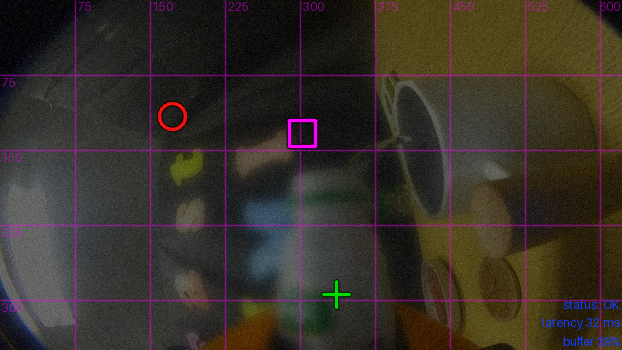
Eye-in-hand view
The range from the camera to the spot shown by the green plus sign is 8 cm.
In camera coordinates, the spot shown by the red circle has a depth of 119 cm.
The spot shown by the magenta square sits 100 cm from the camera.
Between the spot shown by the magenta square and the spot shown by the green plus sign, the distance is 96 cm.
